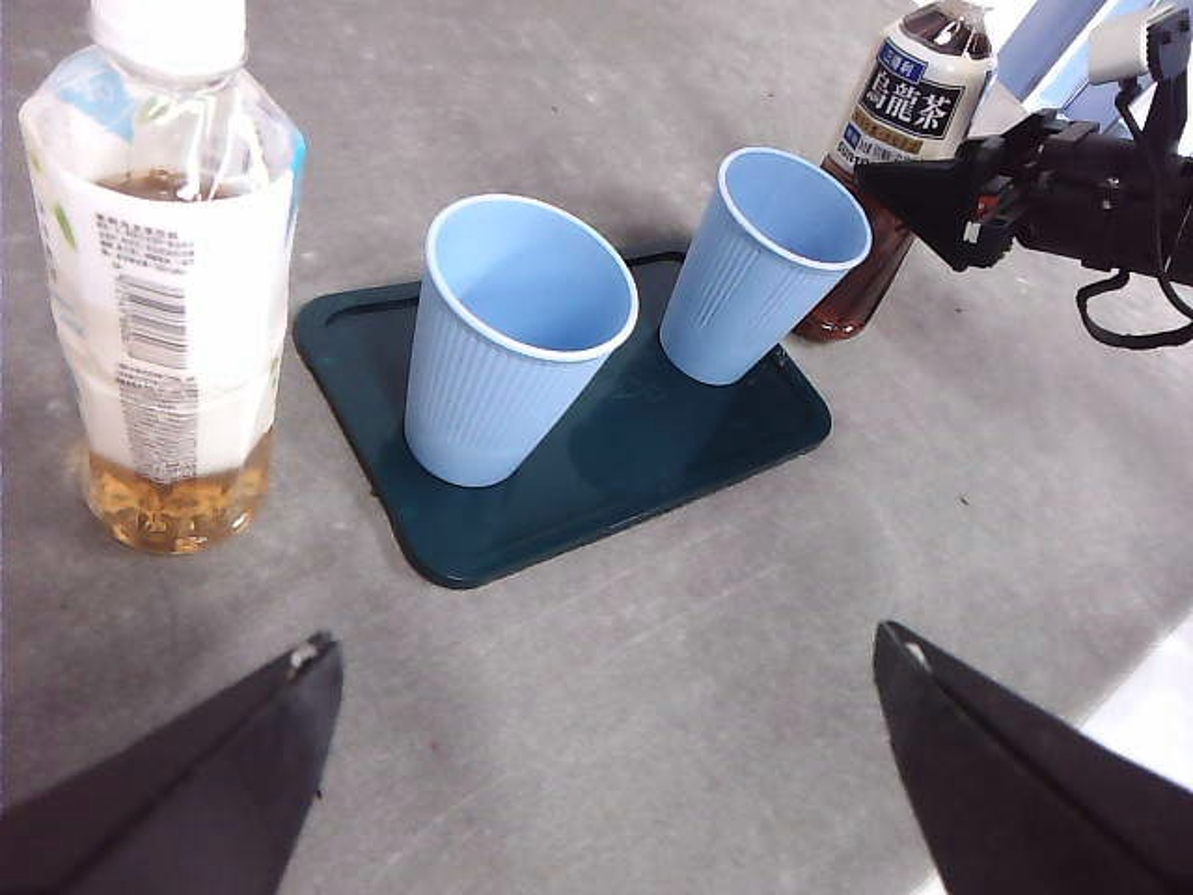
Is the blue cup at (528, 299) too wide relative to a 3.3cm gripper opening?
Yes

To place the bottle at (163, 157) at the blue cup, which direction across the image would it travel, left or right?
Right

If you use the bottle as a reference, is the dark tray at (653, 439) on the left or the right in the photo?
Right

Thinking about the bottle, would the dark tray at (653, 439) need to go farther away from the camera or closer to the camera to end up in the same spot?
Closer

